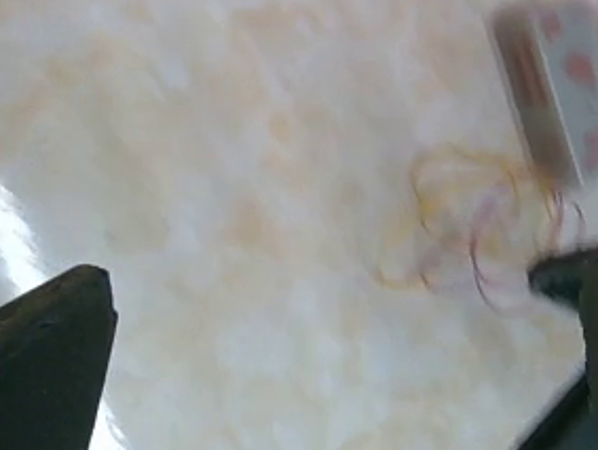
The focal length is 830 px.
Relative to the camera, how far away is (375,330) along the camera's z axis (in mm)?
388

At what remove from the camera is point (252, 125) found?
354mm

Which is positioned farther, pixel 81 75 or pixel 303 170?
pixel 303 170

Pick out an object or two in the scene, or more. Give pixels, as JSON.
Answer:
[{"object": "cables", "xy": [484, 227]}]

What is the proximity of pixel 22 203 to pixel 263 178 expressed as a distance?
0.11 m

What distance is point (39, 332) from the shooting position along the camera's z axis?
4.58 inches

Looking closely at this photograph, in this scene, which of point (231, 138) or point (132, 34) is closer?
point (132, 34)

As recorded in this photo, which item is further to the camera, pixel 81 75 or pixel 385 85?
pixel 385 85

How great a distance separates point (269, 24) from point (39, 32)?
0.11m

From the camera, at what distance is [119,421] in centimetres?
30.0

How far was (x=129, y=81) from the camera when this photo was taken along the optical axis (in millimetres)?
316

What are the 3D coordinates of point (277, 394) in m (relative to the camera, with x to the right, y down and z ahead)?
(-0.008, 0.070, 0.347)

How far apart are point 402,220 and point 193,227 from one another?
0.403 feet

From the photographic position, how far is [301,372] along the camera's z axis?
356 millimetres

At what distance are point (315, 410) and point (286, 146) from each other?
0.377 ft

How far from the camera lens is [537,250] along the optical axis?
1.588 ft

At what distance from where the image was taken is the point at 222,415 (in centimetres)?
32.9

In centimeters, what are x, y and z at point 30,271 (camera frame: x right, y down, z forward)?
(-9.0, 1.5, 28.4)
